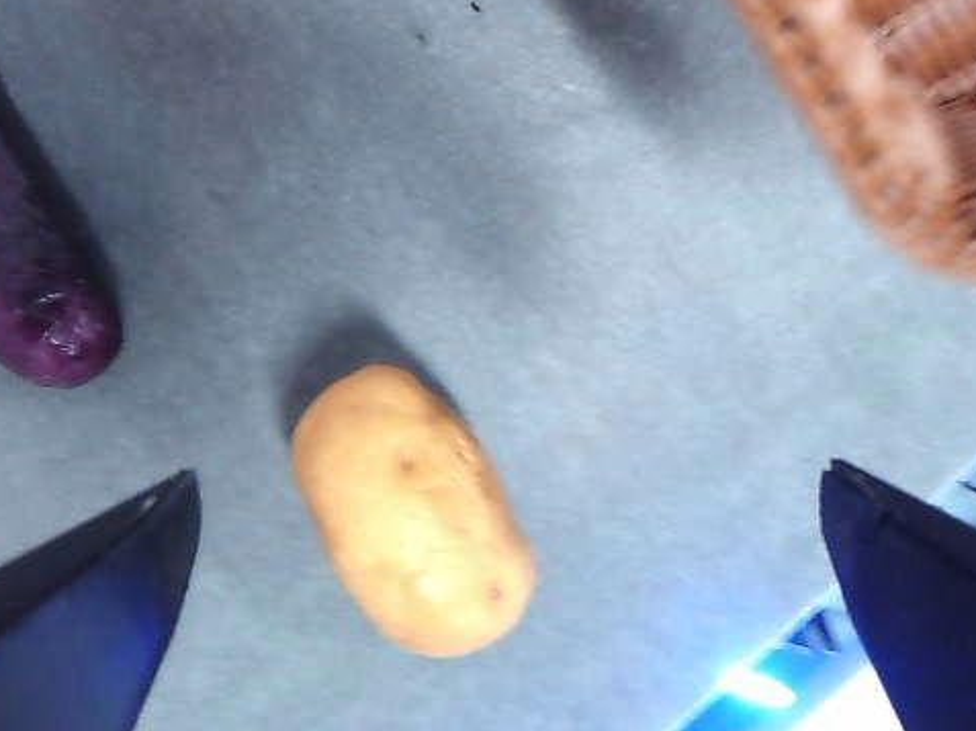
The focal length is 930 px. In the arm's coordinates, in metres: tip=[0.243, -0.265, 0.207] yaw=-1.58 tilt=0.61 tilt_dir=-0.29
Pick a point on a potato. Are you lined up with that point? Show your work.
Potato: at (414, 510)
Spot straight below the gripper: (423, 510)
Gap right in the image ≈ -0.002 m
Gap up in the image ≈ 0.000 m
Image right, in the arm's axes = (cos(yaw), sin(yaw)) = (cos(-1.58), sin(-1.58)) = (-0.009, -1.000)
Image up, in the arm's axes = (-sin(yaw), cos(yaw)) = (1.000, -0.009)
Move = gap right × image right + gap up × image up = -0.002 × (-0.009, -1.000) + 0.000 × (1.000, -0.009) = (0.000, 0.002) m
Target = tip + move = (0.243, -0.265) + (0.000, 0.002) = (0.243, -0.263) m
Length of the move = √(0.000² + 0.002²) = 0.002 m
Lined up (within 0.02 m)? 0.002 < 0.02, so yes
